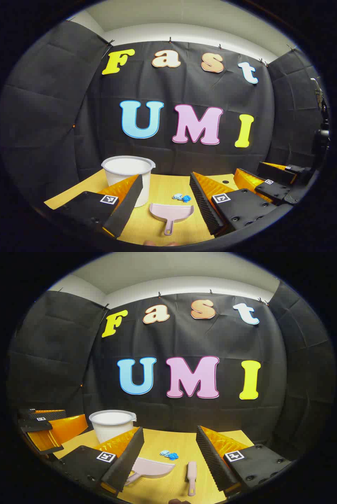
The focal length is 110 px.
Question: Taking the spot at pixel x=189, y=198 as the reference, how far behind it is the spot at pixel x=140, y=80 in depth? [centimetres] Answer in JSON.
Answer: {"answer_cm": 30.3}

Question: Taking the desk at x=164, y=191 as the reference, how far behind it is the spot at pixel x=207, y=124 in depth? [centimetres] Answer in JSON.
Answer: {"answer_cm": 21.2}

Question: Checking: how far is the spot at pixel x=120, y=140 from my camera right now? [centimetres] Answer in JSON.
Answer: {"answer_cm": 78.2}

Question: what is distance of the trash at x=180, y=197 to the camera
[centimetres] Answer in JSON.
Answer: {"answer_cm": 50.7}

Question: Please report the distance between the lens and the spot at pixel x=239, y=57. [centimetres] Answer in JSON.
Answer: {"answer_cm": 79.8}

